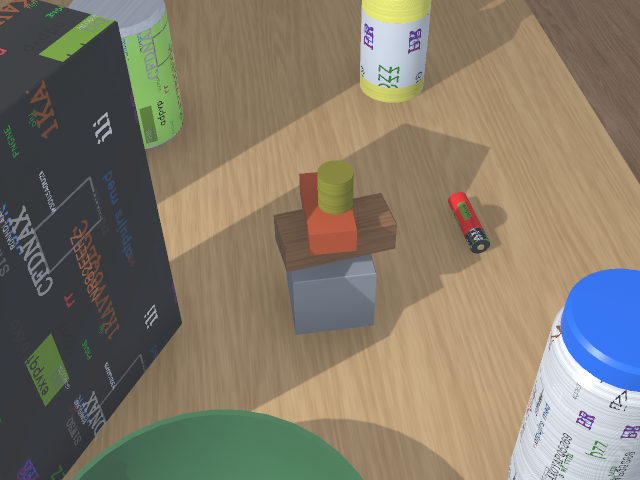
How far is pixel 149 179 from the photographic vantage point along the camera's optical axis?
43.4cm

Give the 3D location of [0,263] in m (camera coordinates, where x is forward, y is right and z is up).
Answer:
(0.347, -0.137, -0.010)

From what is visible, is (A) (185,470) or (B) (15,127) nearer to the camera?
(B) (15,127)

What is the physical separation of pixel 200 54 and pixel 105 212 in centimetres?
37.5

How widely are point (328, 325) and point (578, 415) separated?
199 mm

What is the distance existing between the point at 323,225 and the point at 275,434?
12.0 centimetres

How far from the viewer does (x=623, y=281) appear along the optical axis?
1.144 feet

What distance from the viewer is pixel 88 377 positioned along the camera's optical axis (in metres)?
0.44

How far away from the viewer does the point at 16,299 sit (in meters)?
0.36

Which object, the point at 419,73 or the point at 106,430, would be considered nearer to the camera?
the point at 106,430

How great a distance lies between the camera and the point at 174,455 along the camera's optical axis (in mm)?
413

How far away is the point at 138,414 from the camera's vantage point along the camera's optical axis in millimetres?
478

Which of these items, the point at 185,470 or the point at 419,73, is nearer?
the point at 185,470

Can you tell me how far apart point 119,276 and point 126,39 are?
0.21 metres

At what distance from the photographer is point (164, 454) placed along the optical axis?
1.349 ft

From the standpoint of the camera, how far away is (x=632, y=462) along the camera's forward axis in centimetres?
36.1

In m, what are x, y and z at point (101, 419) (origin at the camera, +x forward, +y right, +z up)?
(0.468, -0.126, -0.104)
